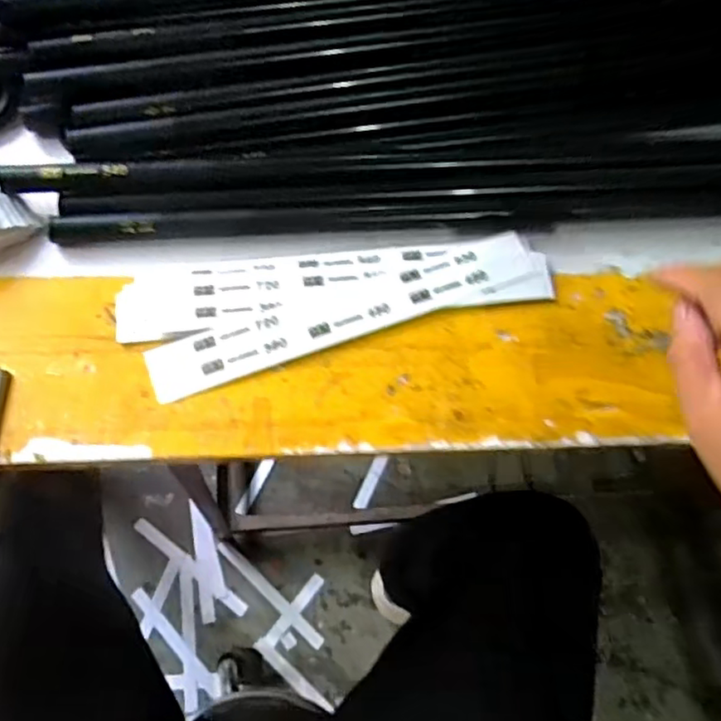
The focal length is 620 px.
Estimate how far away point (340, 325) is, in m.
0.362
